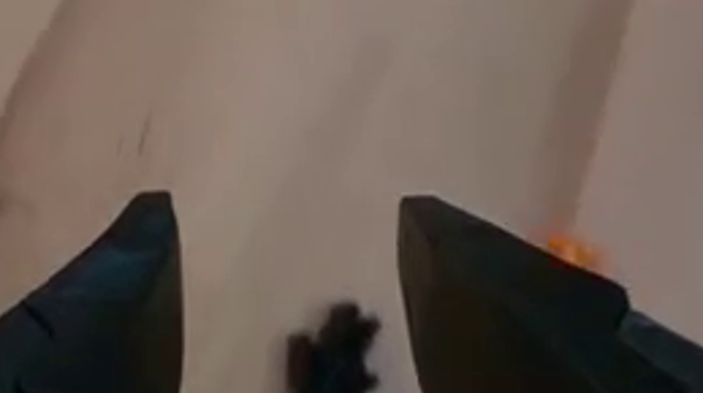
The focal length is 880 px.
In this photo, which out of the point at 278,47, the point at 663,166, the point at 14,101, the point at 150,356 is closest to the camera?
the point at 150,356

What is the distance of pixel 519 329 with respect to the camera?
0.257ft

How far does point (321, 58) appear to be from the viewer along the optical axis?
0.219 metres

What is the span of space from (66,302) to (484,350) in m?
0.038

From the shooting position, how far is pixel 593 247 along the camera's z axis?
235 mm

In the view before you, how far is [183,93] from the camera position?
20.4 centimetres

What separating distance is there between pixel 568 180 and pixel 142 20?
11.7cm

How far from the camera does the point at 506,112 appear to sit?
23.6 centimetres

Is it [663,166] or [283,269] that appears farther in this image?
[663,166]

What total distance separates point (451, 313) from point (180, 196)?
0.386ft

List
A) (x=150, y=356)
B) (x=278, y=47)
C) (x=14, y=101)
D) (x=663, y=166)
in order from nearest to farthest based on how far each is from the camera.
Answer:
1. (x=150, y=356)
2. (x=14, y=101)
3. (x=278, y=47)
4. (x=663, y=166)

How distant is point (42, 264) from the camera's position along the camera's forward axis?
0.185 m

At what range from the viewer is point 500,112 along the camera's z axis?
23.5 centimetres

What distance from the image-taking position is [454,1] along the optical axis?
23.7 centimetres

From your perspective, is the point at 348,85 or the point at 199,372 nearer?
the point at 199,372

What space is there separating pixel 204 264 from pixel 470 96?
0.083 meters

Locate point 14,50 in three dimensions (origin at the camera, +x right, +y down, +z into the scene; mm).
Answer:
(-77, -33, 190)

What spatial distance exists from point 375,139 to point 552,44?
0.201ft

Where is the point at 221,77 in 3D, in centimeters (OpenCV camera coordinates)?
(-3.1, -2.9, 20.8)

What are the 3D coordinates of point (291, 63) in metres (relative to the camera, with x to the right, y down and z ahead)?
(-0.015, -0.033, 0.216)

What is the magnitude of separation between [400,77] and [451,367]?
0.140 metres

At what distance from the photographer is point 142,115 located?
19.9 centimetres

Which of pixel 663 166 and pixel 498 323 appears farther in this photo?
pixel 663 166
